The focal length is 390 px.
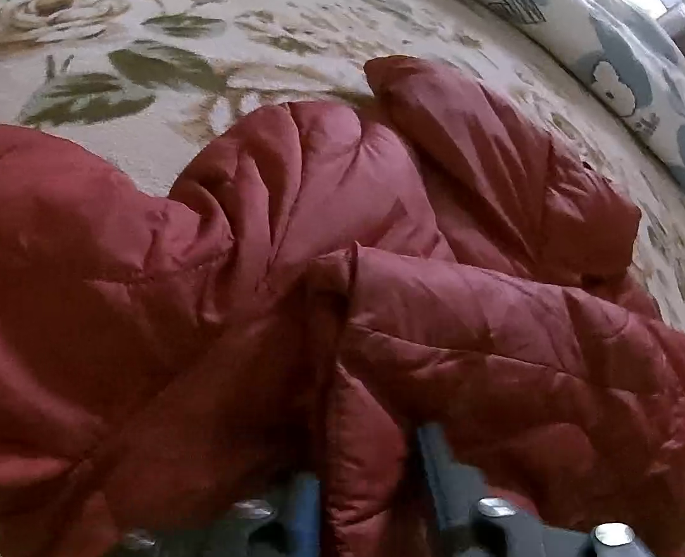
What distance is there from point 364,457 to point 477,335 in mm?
47

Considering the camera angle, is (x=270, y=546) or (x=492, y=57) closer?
(x=270, y=546)

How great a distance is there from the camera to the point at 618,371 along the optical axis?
116 mm

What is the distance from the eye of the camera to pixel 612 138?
513mm

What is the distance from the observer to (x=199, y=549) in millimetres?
59

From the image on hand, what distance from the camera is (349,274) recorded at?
0.338 feet

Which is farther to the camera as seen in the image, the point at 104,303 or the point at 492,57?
the point at 492,57

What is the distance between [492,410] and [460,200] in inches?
4.80

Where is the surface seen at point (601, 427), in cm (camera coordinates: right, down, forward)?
(9.4, 5.2, 11.5)

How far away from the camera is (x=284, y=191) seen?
0.430 feet

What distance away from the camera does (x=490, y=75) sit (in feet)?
1.311

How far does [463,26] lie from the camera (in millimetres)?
443

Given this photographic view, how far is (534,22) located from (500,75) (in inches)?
8.23

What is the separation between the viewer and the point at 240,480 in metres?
0.099

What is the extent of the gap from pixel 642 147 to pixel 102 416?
885 mm

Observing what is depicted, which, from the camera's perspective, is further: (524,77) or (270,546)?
(524,77)

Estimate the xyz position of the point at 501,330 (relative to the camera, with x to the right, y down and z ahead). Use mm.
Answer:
(47, 15, 112)

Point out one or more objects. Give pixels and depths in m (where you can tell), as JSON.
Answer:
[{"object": "blue-patterned pillow", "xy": [606, 41], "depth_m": 0.489}, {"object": "floral bedspread", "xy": [188, 16]}]
